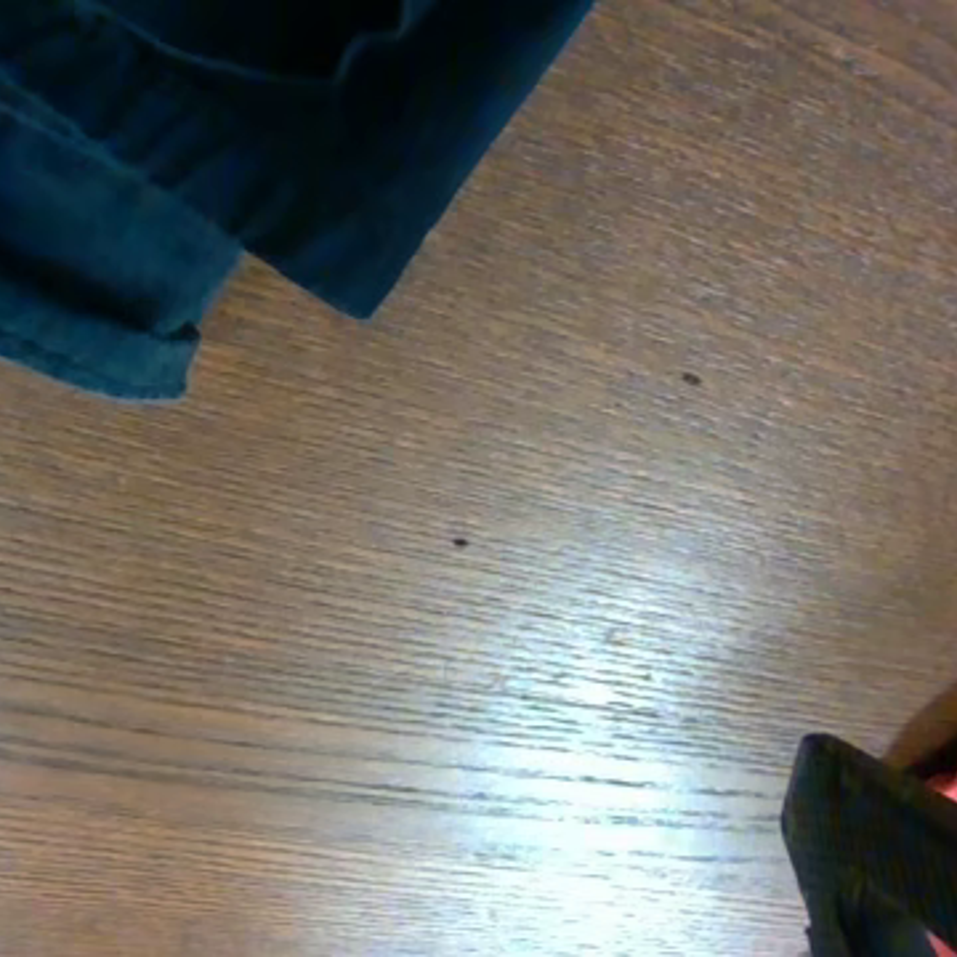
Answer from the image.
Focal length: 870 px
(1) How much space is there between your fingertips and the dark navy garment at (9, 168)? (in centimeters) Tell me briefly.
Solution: Right now, the dark navy garment at (9, 168) is 8.2 cm from the gripper tips.
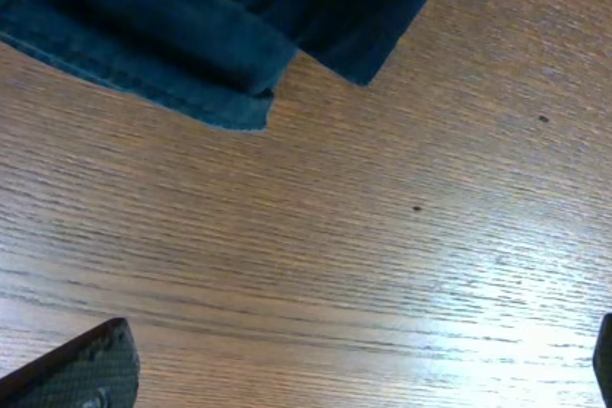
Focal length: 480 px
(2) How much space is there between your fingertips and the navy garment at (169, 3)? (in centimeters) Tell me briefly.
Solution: Right now, the navy garment at (169, 3) is 8.2 cm from the gripper tips.
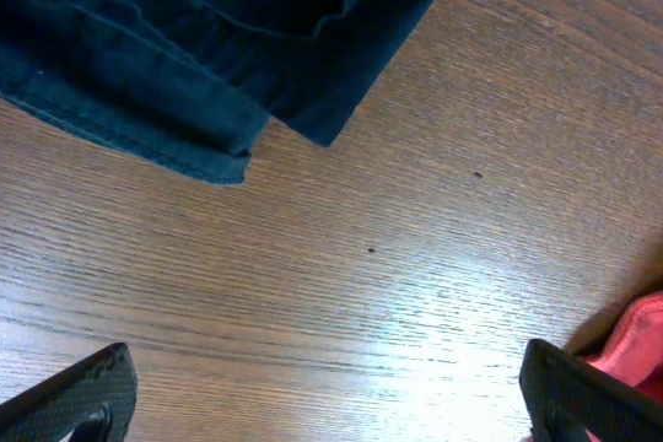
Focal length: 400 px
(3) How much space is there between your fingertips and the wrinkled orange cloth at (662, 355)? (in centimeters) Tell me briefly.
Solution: Right now, the wrinkled orange cloth at (662, 355) is 21.2 cm from the gripper tips.
